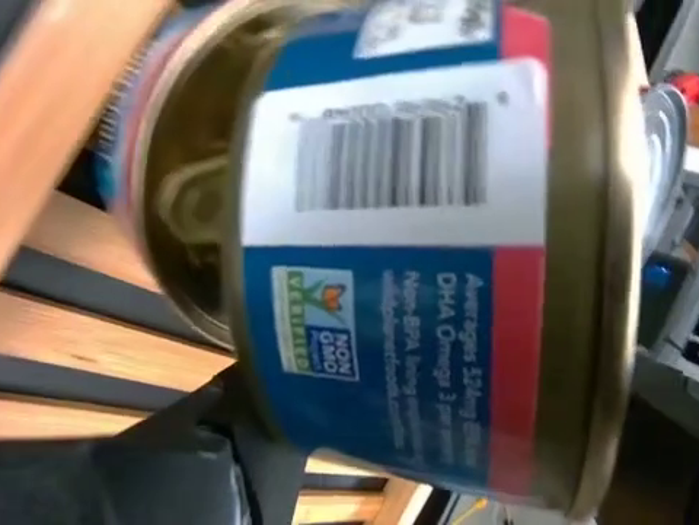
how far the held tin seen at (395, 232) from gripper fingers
6.0 cm.

